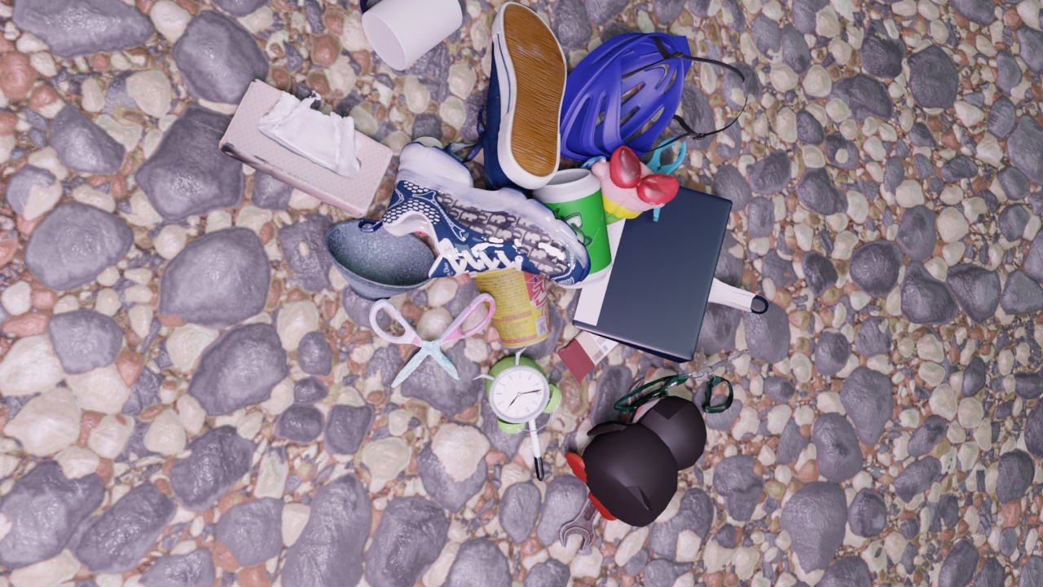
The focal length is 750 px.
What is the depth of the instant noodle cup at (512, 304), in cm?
96.9
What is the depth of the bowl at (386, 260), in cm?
89.6
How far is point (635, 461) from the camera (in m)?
0.93
